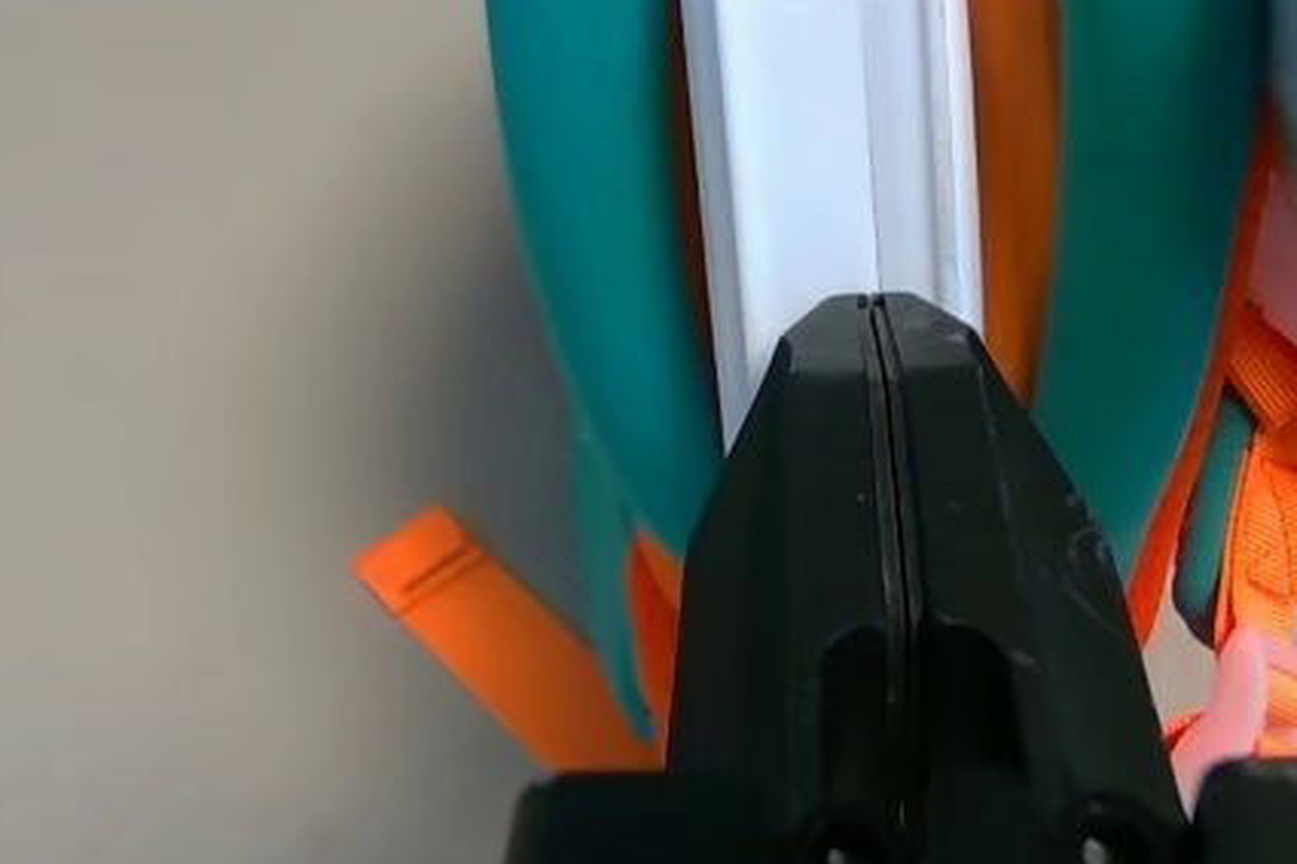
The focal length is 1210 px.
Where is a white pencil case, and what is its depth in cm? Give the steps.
Pixel: (834, 93)
Opposite edges: (697, 150), (970, 124)
Size in pixels = √((970 - 697)² + (150 - 124)²) = 274 px
Actual size ≈ 2.6 cm
Depth = focal length × actual size / size in pixels = 1210 × 2.6 / 274 = 11.5 cm
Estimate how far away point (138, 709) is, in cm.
23.9
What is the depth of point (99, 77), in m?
0.369
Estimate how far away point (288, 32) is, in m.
0.400
